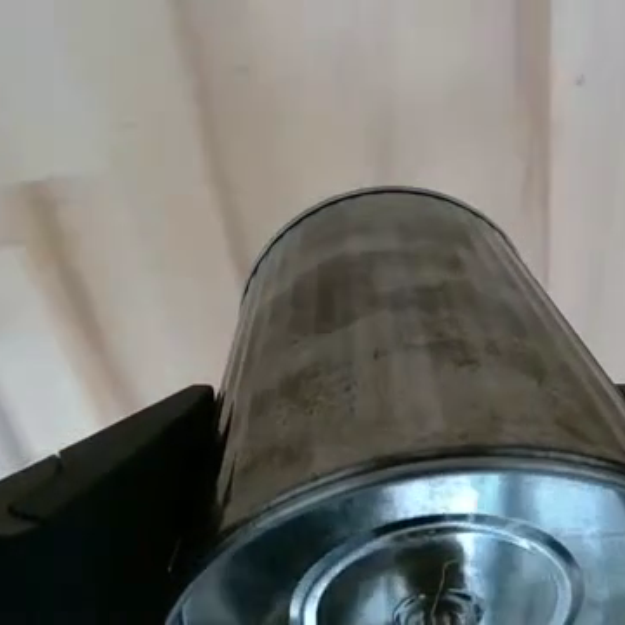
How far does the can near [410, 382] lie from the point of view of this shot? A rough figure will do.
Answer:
7 cm
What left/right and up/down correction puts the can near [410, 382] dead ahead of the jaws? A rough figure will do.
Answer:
left: 0 cm, then up: 2 cm
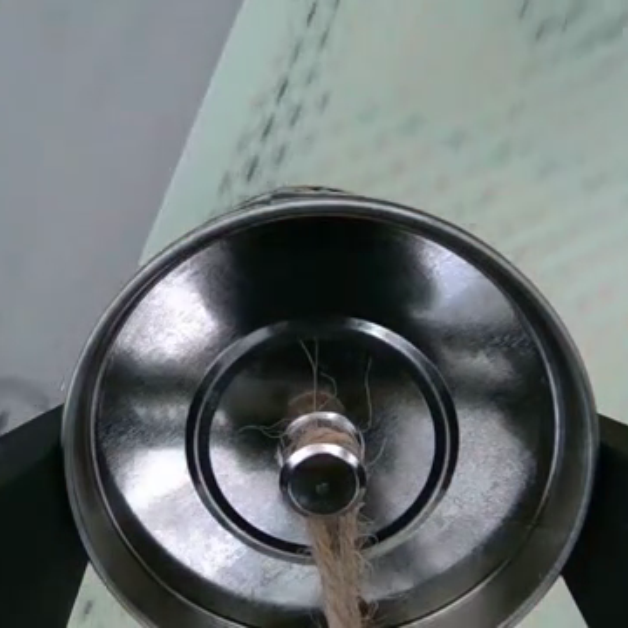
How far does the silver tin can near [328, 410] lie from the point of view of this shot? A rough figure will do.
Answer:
9 cm
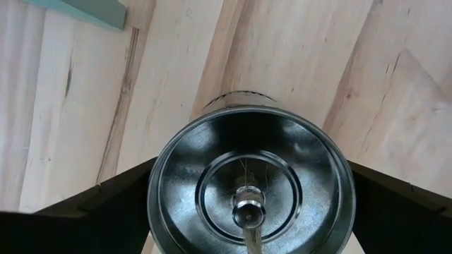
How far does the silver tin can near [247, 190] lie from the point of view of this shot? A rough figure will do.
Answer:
9 cm
